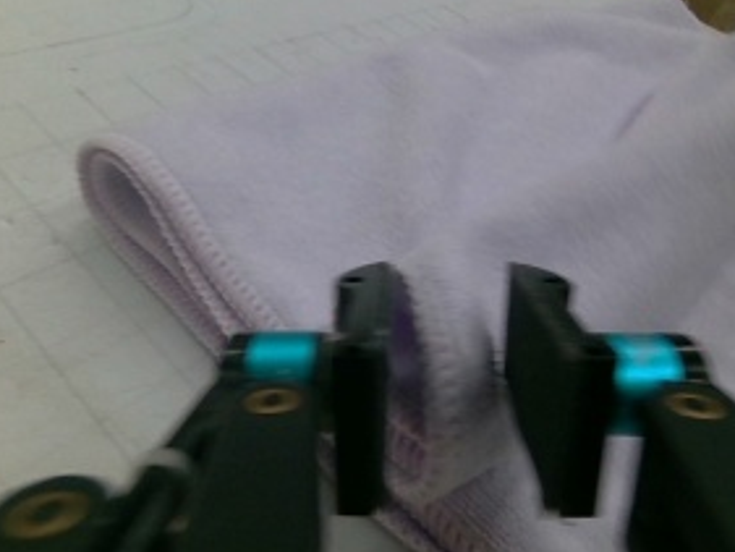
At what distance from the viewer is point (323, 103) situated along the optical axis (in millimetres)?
208

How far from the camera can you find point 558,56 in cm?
26.7

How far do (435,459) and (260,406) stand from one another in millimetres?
37

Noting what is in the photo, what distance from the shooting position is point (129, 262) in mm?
155

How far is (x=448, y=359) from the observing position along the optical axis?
0.097 meters

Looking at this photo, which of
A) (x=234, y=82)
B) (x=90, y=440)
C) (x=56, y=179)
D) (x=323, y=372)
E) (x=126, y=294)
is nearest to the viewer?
(x=323, y=372)

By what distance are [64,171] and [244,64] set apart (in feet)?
0.315

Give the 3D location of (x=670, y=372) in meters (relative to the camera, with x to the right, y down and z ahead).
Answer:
(0.041, 0.013, 0.074)

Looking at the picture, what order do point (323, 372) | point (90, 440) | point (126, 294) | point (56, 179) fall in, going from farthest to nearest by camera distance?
point (56, 179) → point (126, 294) → point (90, 440) → point (323, 372)

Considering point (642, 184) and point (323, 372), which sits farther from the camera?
point (642, 184)

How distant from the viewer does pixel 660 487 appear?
6.3cm

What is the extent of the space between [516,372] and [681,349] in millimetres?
25

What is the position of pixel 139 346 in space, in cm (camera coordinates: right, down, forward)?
(-5.5, 1.7, 14.0)

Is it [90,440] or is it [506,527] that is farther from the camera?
[90,440]

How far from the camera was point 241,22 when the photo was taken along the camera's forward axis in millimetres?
266

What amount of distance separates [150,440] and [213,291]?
0.035m

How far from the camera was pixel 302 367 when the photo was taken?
78 millimetres

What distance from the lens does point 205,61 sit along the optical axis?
0.776 feet

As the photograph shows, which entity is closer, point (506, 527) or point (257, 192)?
point (506, 527)

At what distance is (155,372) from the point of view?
137 millimetres

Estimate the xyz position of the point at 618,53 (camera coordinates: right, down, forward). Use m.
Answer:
(0.124, -0.109, 0.274)

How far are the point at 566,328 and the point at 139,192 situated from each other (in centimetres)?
11.0

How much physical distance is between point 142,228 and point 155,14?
0.505 ft
